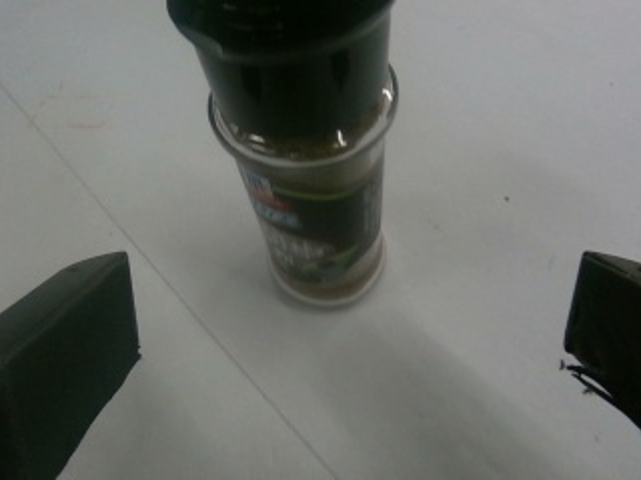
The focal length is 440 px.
<question>Distance of the point at <553, 307> from the lens in cm? Just the number.</question>
<answer>14.5</answer>
<question>Which is farther from the spot the photo was taken from, the point at <3, 227> or the point at <337, 201>?</question>
<answer>point at <3, 227></answer>
<question>Check if the point at <581, 451> is closer to camera than the point at <255, 279>. Write 1 for yes and 0 for no.</question>
<answer>1</answer>
<question>How far is the point at <455, 325> from me, looking through this camera in cm? Just the number.</question>
<answer>14.5</answer>
<question>Where along the depth axis is the point at <499, 239>, counting from the camera in cm? Just the number.</question>
<answer>16.0</answer>
